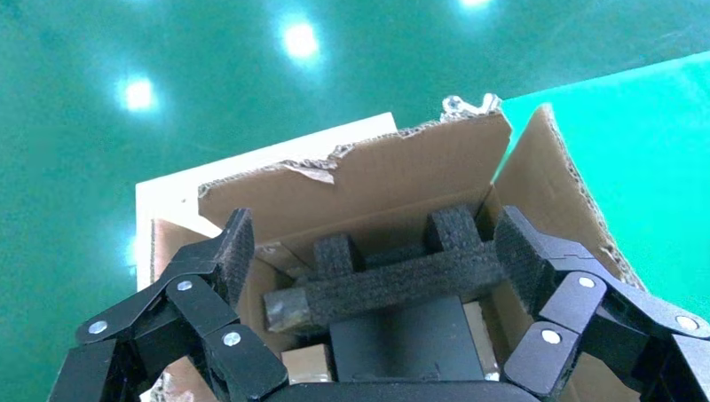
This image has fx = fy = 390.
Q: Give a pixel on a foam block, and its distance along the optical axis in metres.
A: <388, 280>, 0.40 m
